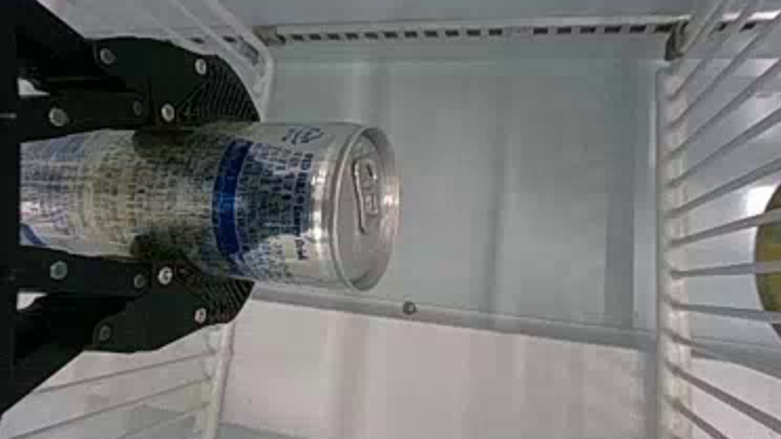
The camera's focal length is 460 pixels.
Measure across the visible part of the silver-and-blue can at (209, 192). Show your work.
Physical size ≈ 4.8 cm
Edges: (206, 273), (213, 124)
Apparent size = √((213 - 206)² + (273 - 124)²) = 149 px
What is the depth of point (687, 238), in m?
0.23
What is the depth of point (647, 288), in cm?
28.5
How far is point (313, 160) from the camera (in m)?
0.13
